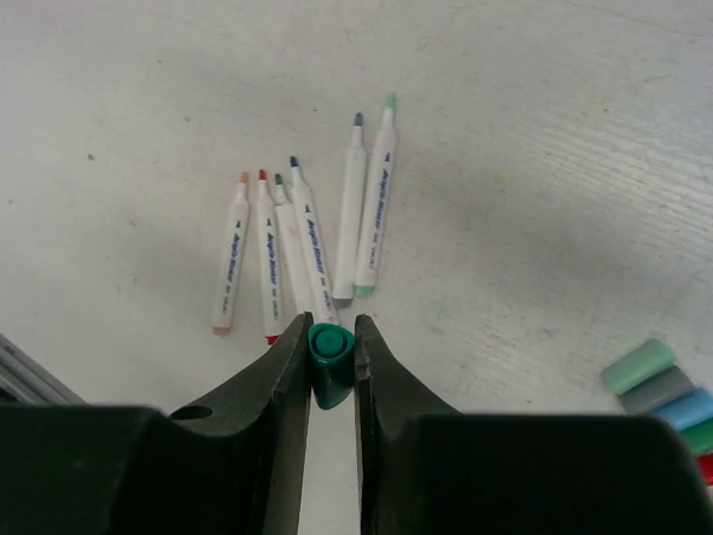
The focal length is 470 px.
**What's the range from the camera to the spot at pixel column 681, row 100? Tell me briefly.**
About 0.207 meters from the camera.

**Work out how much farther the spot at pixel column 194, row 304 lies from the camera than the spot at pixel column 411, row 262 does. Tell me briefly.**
Roughly 0.076 meters.

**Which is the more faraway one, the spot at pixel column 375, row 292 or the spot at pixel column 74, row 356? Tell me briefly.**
That's the spot at pixel column 74, row 356.

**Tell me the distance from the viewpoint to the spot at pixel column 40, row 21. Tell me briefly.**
I'd estimate 0.382 meters.

